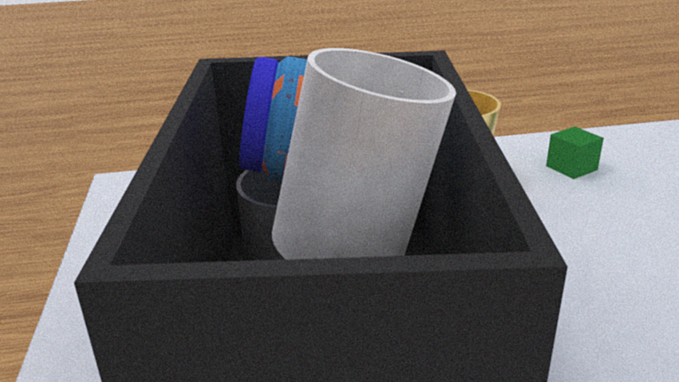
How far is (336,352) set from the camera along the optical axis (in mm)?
279

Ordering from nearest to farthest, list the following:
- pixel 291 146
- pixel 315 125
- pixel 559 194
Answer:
1. pixel 315 125
2. pixel 291 146
3. pixel 559 194

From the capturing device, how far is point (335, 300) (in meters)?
0.266

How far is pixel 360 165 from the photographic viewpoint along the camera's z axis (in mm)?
293

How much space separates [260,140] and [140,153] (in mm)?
2000

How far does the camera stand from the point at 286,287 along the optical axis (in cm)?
26.2

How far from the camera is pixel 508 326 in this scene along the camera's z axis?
0.274 metres

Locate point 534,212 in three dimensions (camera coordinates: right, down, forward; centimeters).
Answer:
(9.0, 1.0, 29.7)

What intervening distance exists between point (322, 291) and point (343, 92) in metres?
0.087

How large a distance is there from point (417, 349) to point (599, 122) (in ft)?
7.701

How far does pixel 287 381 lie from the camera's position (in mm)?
287

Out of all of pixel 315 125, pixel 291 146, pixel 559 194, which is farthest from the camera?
pixel 559 194

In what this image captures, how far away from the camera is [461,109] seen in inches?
16.12

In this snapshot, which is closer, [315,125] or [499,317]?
[499,317]

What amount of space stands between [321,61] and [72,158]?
2143 millimetres

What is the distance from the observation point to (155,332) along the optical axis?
0.272m

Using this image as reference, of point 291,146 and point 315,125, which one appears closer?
point 315,125

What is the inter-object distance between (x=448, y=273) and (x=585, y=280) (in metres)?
0.314

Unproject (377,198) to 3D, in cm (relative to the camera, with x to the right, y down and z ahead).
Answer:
(1.8, 0.4, 30.2)

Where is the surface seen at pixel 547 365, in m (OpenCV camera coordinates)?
(0.092, 0.077, 0.286)

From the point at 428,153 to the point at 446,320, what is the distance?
0.260 feet

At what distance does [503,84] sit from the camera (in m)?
2.799

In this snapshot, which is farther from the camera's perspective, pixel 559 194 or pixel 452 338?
pixel 559 194
